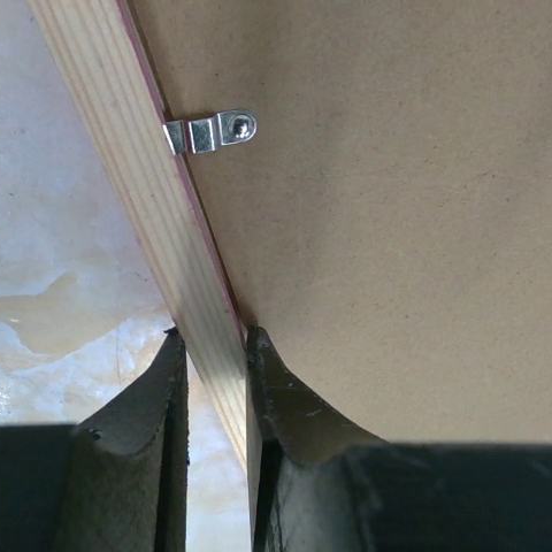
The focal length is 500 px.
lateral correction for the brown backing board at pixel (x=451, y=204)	Right
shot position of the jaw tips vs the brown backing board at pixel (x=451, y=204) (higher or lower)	Lower
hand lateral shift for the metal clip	Left: 6 millimetres
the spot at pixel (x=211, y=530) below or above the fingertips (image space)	Below
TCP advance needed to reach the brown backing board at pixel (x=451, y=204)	24 millimetres
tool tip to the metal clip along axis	23 millimetres
